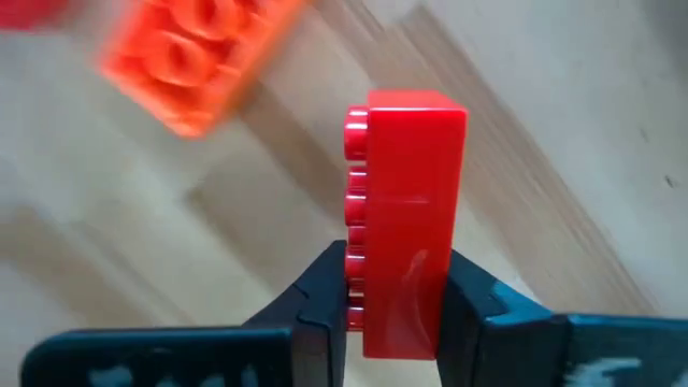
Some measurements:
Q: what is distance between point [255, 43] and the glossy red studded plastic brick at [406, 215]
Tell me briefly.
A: Close to 2.4 inches.
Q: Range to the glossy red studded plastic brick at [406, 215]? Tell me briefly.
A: That's 2.9 inches.
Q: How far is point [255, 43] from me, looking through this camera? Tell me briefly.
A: Close to 3.7 inches.
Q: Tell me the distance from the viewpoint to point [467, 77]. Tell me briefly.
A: I'd estimate 4.5 inches.
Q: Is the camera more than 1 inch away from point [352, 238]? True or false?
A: True
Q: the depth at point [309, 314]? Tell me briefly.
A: I'd say 2.5 inches.
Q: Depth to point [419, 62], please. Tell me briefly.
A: The camera is 4.5 inches from point [419, 62].
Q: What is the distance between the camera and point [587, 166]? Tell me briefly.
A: I'd say 4.7 inches.
